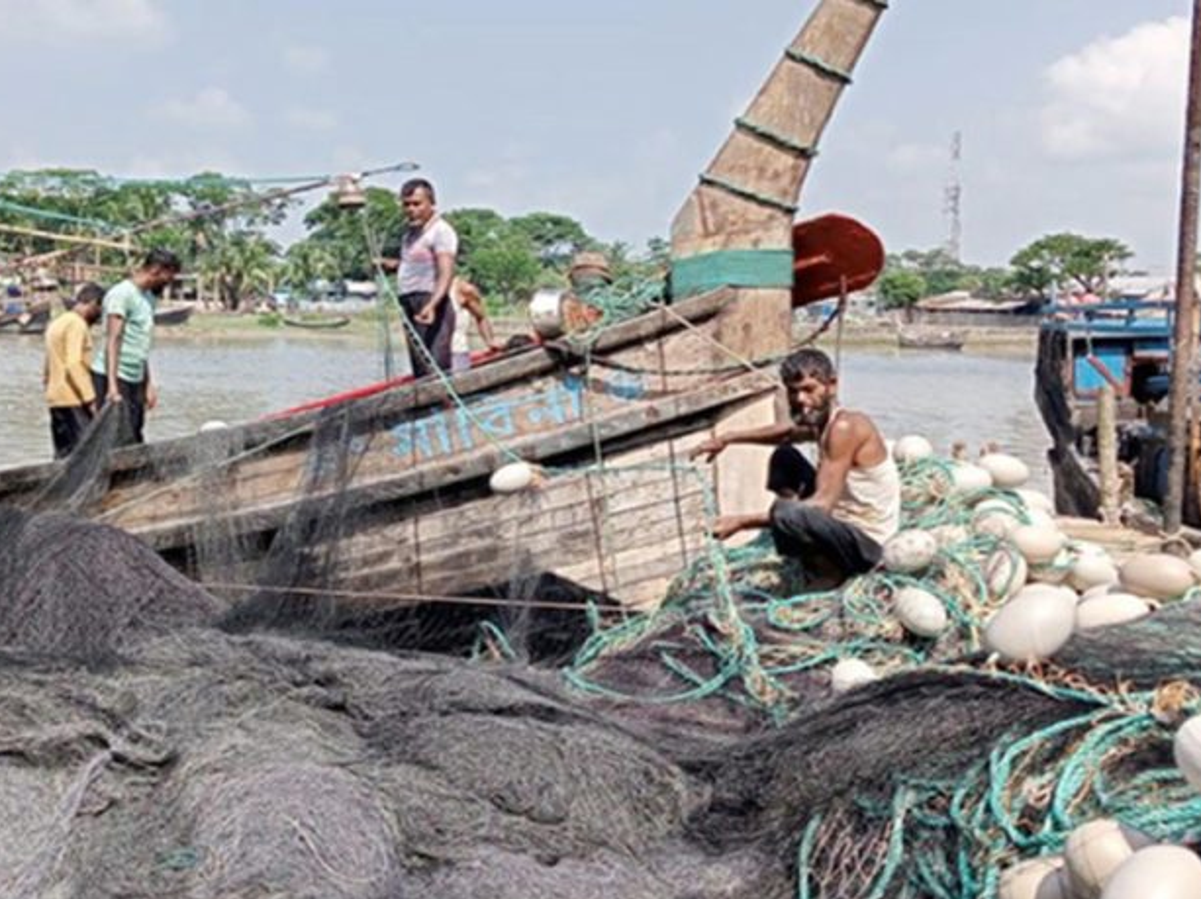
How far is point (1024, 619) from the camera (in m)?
3.605
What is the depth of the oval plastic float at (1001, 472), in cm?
692.6
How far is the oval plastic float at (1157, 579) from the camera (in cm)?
453.9
